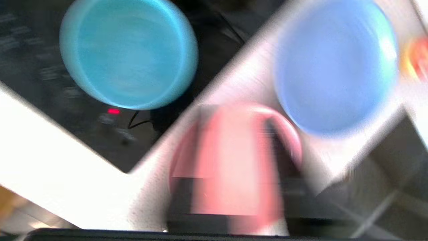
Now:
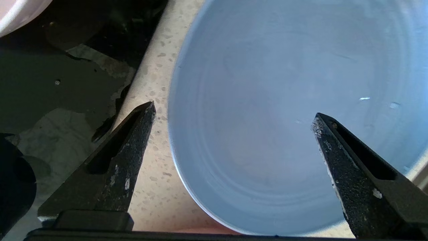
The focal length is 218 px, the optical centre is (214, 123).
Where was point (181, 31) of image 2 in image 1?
[280, 17]
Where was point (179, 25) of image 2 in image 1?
[281, 15]
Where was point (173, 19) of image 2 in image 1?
[279, 12]
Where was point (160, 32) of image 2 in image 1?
[273, 15]
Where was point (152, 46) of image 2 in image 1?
[268, 19]
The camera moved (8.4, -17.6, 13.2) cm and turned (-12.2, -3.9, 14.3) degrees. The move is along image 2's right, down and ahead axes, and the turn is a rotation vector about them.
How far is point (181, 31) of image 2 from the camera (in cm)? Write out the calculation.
In image 1: (280, 17)
Lens distortion: small
With the camera's turn undone = (280, 17) rotated by (12.2, 3.9, -14.3) degrees = (268, -69)
Shift in y = -69 - 31 = -100 px
Pixels from centre = -69 - 123 = -192 px
Depth = (focal length * move down - pixels from centre * move ahead) / shift = (218 * (-17.6) - (-192) * 13.2) / (-100) = (-3836.8 - (-2534.4)) / (-100) = -1302.4 / (-100) = 13.0 cm
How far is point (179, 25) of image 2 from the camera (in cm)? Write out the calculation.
In image 1: (281, 15)
Lens distortion: small
With the camera's turn undone = (281, 15) rotated by (12.2, 3.9, -14.3) degrees = (269, -72)
Shift in y = -72 - 25 = -97 px
Pixels from centre = -72 - 123 = -195 px
Depth = (focal length * move down - pixels from centre * move ahead) / shift = (218 * (-17.6) - (-195) * 13.2) / (-97) = (-3836.8 - (-2574)) / (-97) = -1262.8 / (-97) = 13.0 cm
